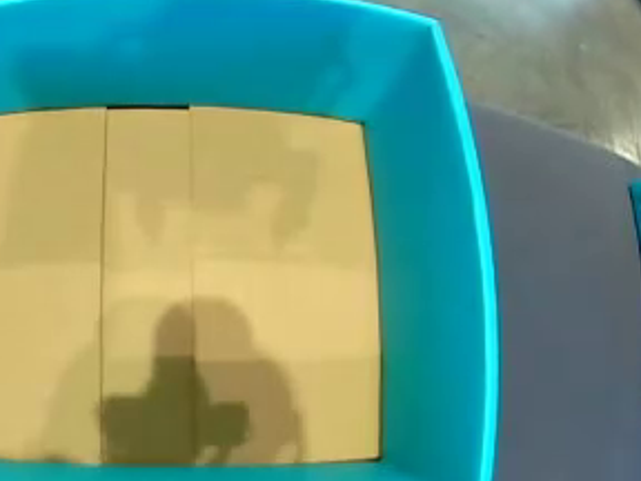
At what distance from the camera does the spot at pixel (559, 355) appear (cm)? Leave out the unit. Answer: 43.3
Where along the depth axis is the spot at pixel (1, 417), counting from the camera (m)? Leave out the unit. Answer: 0.261
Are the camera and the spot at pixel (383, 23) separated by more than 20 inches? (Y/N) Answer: N
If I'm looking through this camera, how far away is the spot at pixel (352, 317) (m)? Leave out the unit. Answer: 0.361
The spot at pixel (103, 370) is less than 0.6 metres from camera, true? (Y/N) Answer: Y
